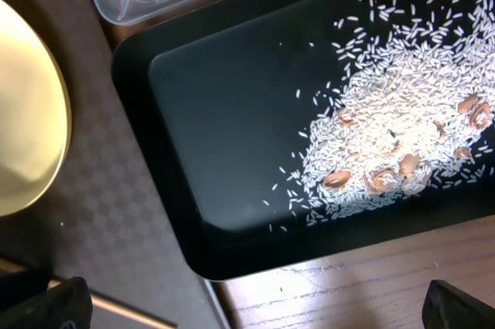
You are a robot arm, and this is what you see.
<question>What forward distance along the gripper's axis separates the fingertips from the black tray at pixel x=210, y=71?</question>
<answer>Around 197 millimeters to go.</answer>
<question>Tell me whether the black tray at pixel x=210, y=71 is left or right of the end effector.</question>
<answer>Going by the photo, left.</answer>
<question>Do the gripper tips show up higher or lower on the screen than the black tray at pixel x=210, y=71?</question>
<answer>In the shot, the gripper tips appear lower than the black tray at pixel x=210, y=71.</answer>
